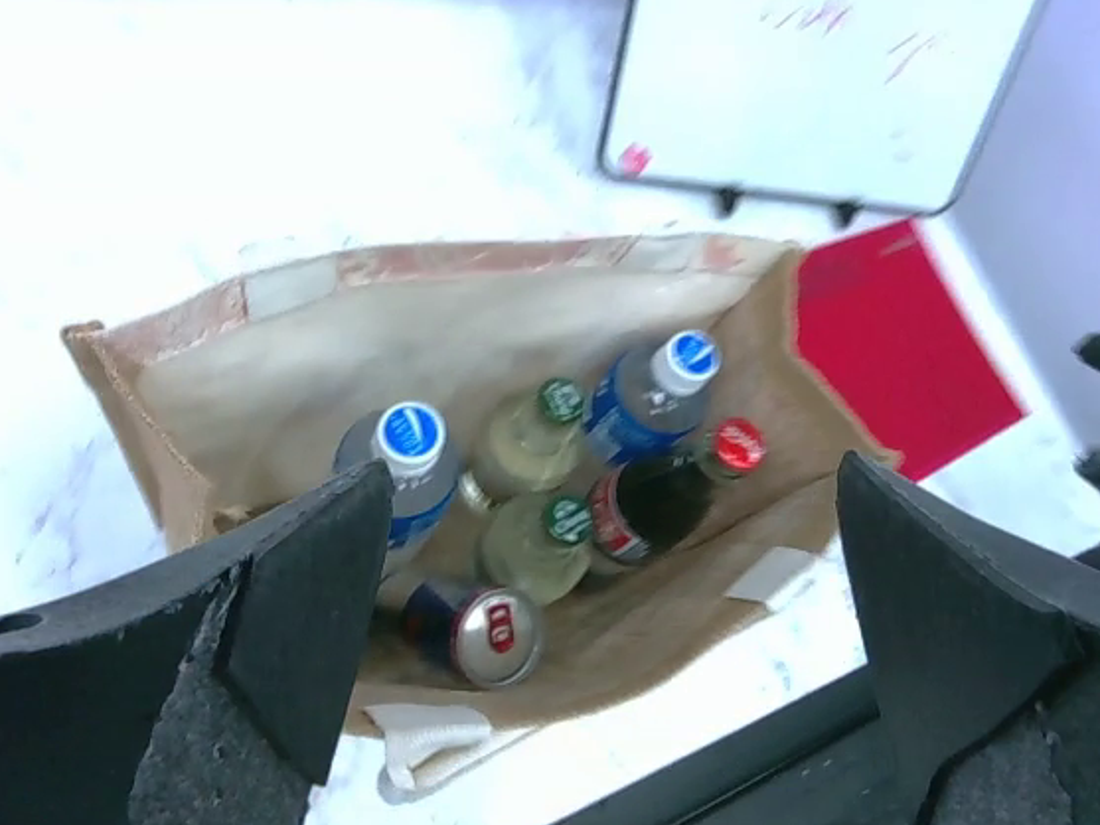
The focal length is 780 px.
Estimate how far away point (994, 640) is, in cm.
8.6
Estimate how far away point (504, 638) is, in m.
0.40
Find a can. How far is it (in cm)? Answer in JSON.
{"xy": [482, 632], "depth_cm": 39.4}
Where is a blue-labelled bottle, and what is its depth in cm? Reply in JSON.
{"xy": [650, 401], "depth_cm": 44.6}
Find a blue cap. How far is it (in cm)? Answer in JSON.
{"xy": [413, 427], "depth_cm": 34.9}
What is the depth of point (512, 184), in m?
0.69
